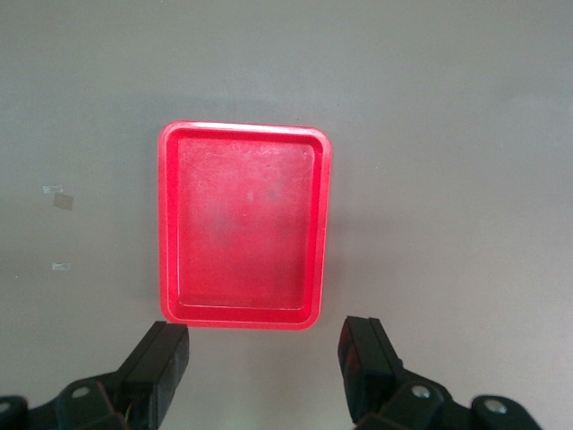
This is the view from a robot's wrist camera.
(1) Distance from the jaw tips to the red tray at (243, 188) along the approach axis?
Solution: About 16.3 inches, forward only.
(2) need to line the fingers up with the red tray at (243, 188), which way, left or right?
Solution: The red tray at (243, 188)? left.
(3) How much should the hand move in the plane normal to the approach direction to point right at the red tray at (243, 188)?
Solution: Move the gripper 2.3 inches left and 2.3 inches up.
